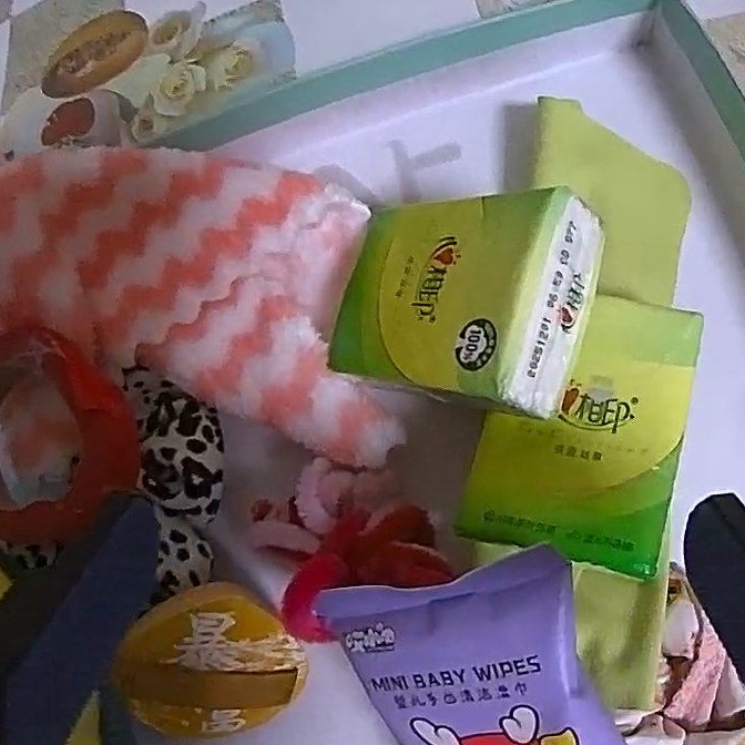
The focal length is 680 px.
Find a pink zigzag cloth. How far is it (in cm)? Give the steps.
Pixel: (183, 264)
Endpoints: (148, 366), (230, 159)
Size in pixels = sqrt((230 - 148)**2 + (366 - 159)**2) = 223 px
Actual size ~ 5.8 cm
Depth = focal length * actual size / size in pixels = 680 * 5.8 / 223 = 17.7 cm
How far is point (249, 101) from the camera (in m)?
0.191
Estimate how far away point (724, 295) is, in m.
0.181
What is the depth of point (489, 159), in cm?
20.3
